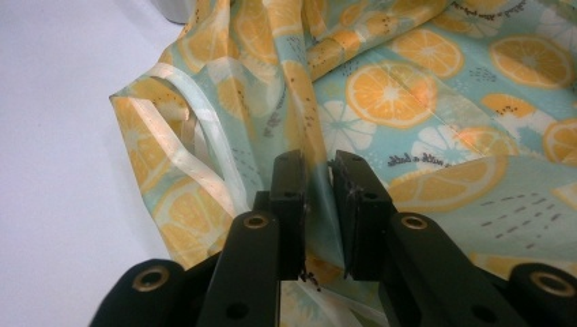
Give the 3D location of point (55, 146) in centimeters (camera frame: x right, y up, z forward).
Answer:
(-13.1, 0.9, 16.5)

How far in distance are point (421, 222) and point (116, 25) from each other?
0.247 meters

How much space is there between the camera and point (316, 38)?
19.7cm

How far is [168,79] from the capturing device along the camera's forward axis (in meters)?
0.127

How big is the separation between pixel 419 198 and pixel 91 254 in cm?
15.2

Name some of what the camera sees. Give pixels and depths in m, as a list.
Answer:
- bag (410, 89): 0.183 m

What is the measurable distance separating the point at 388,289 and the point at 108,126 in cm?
17.2

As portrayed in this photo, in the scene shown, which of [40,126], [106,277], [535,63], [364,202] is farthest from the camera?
[535,63]

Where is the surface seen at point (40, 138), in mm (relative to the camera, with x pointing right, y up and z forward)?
(-142, 14, 168)

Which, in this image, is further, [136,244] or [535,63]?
[535,63]

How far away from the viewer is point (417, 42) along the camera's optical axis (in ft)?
0.662

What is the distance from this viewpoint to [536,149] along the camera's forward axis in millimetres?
166

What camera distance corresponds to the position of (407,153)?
16.1cm

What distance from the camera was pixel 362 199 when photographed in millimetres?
74

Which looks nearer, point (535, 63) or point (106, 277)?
point (106, 277)

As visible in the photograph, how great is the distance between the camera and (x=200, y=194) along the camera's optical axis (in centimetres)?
11.5

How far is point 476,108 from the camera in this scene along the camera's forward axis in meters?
0.175

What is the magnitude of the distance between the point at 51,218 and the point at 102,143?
46mm
